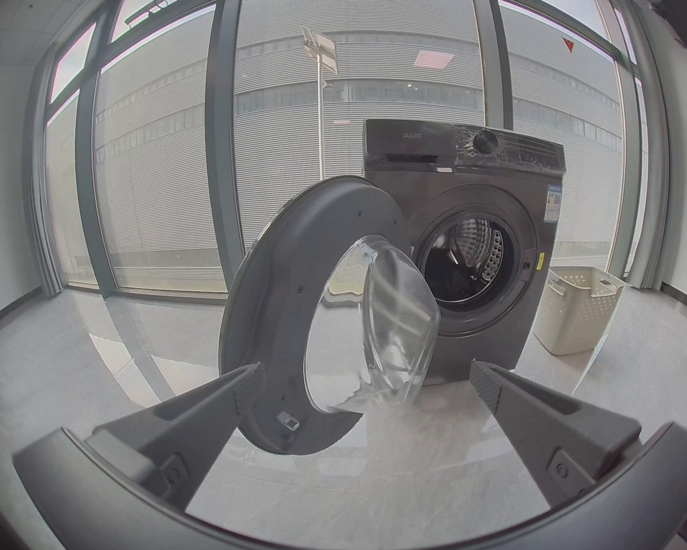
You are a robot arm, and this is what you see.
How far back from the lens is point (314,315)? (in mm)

Point (314,315) sits about 237 mm away.

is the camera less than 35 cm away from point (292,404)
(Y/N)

Y

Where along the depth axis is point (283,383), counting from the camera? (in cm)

Its depth is about 21.6 cm.

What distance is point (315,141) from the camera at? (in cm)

Looks like 99.9 cm.

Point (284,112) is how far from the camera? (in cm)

About 94.3 cm from the camera.

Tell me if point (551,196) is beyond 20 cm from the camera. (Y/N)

Y

